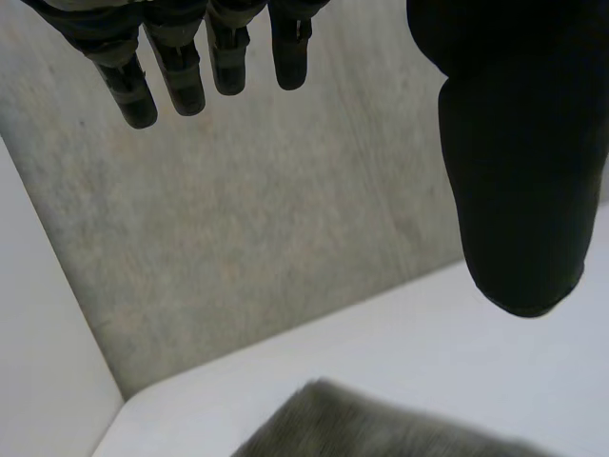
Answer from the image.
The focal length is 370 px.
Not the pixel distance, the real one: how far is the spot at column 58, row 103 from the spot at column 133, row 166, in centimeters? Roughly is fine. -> 15 cm.
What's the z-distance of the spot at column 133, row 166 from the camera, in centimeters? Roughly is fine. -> 64 cm.
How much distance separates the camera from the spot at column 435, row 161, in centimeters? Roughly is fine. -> 71 cm.
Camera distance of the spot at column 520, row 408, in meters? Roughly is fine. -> 0.33 m.
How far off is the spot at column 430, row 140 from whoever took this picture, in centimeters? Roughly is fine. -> 70 cm.
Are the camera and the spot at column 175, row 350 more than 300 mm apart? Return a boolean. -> True
